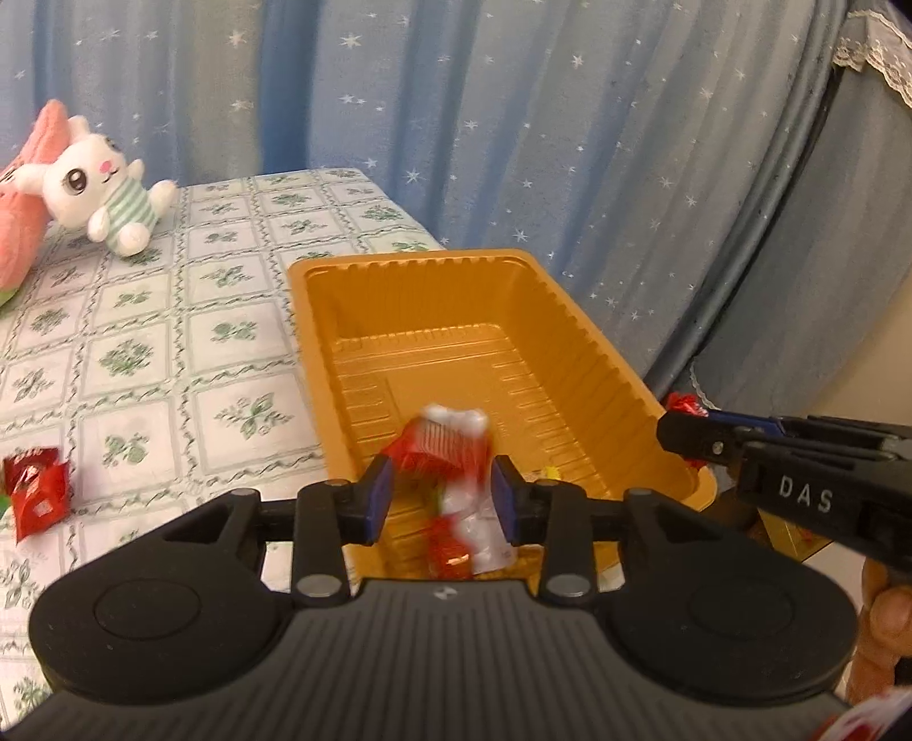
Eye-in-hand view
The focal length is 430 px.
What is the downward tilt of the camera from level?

44°

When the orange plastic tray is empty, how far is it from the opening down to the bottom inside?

6.2cm

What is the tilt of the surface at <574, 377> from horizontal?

76°

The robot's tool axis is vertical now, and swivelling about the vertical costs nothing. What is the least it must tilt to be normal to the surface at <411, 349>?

2°

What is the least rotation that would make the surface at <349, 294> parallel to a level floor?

75°

